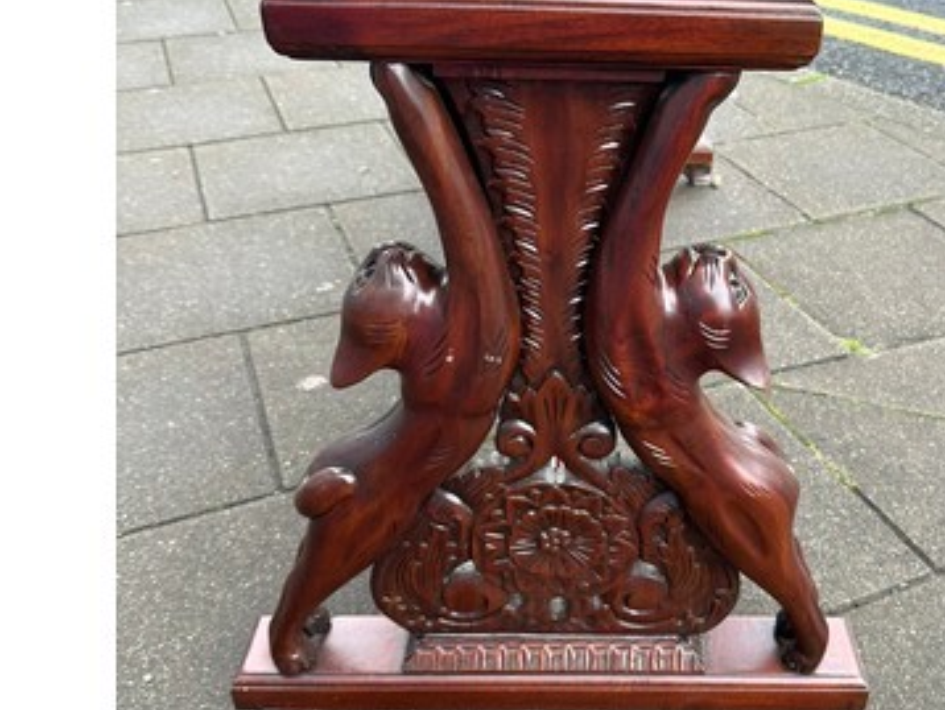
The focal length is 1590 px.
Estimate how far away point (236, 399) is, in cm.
177.3
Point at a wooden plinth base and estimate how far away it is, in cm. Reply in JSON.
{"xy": [714, 690], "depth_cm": 132.3}
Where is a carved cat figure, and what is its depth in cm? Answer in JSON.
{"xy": [428, 360], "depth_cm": 120.7}
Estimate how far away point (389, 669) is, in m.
1.337
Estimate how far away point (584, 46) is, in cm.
108.4
